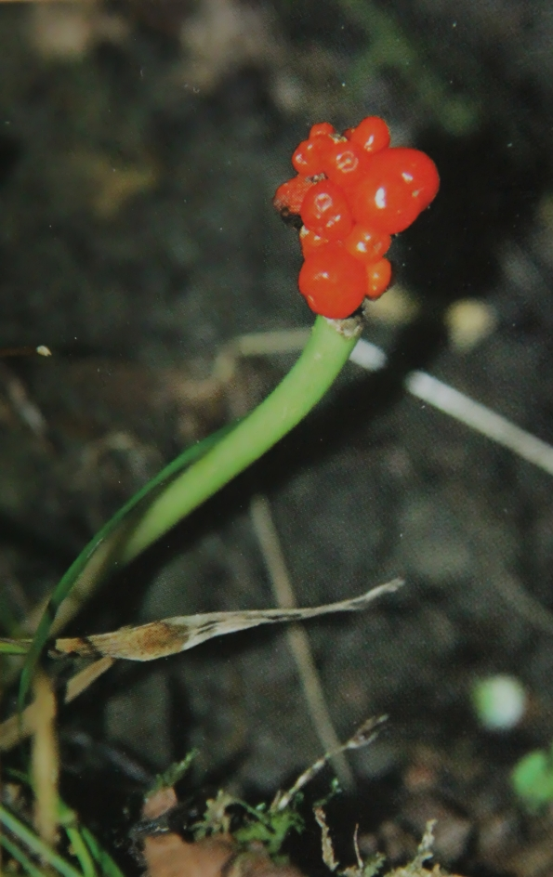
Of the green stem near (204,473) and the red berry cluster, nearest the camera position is the red berry cluster.
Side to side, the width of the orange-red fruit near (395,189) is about 14 millimeters.
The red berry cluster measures 29 millimeters across.
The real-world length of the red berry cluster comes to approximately 42 millimeters.
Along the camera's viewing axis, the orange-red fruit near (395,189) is 182 millimeters out.
